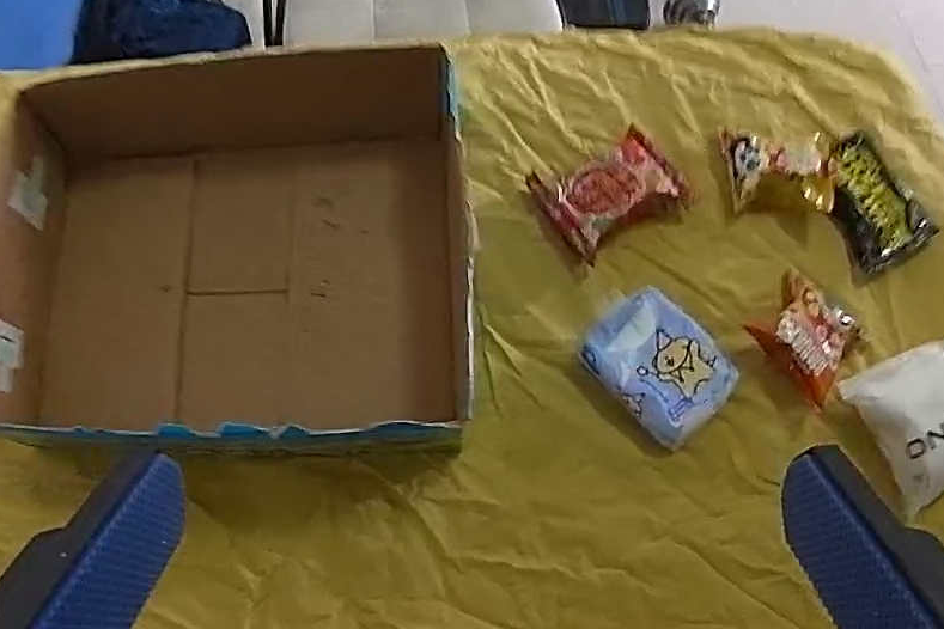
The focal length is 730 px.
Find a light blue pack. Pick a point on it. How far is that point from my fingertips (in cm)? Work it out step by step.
Where the fingertips would meet: pixel (485, 422), depth ≈ 13.1 cm
Light blue pack: pixel (661, 370), depth ≈ 43.7 cm
Forward = object depth − fingertip depth = 43.7 − 13.1 = 30.6 cm
Right of the fingertips ≈ 10.8 cm
Down from the fingertips ≈ 5.0 cm
Straight-line distance = √(forward² + right² + down²) = √(30.6² + 10.8² + 5.0²) = 32.8 cm
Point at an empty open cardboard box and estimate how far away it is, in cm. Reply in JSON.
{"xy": [236, 262], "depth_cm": 47.0}
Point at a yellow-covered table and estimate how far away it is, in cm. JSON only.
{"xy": [415, 621], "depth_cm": 37.3}
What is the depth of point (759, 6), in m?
1.58
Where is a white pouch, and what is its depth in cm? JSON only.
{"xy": [936, 417], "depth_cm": 39.3}
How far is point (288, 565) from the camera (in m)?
0.39
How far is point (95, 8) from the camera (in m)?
0.90
